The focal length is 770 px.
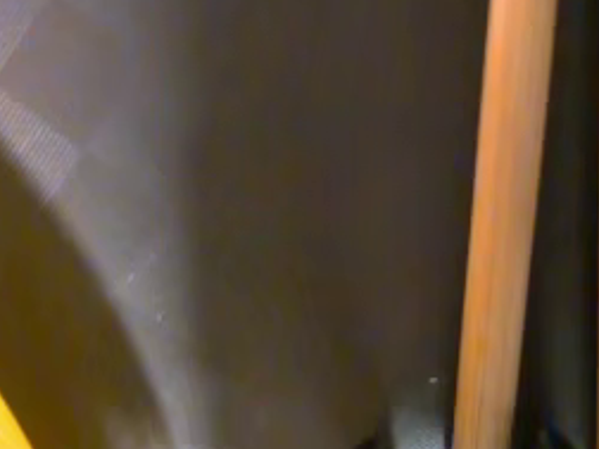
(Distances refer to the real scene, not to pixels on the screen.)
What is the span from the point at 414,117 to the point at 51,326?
53 mm

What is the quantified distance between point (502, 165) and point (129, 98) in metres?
0.044

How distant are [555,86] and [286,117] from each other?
0.031 m

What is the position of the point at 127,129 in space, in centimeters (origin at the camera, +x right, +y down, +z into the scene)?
(-1.9, -1.1, 9.5)

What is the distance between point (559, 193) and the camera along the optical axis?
0.084m

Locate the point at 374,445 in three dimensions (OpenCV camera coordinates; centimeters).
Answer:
(1.0, 2.8, 9.8)

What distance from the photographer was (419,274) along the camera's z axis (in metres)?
0.091

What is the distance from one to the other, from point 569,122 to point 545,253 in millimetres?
15

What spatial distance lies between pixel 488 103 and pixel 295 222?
1.07 inches

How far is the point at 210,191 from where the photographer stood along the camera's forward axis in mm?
94

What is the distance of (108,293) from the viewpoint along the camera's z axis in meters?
0.101

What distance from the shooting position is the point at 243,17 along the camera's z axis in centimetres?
8.9

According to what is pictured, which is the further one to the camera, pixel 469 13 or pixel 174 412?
pixel 174 412

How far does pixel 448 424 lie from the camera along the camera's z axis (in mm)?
95

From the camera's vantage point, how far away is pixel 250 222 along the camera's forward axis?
0.309 feet

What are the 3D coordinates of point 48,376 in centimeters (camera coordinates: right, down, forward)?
(-3.1, 1.9, 10.5)

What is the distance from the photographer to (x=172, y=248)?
9.7cm

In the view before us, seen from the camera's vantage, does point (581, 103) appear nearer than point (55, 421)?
Yes

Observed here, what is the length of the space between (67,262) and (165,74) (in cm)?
2.7

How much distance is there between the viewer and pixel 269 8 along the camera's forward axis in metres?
0.088
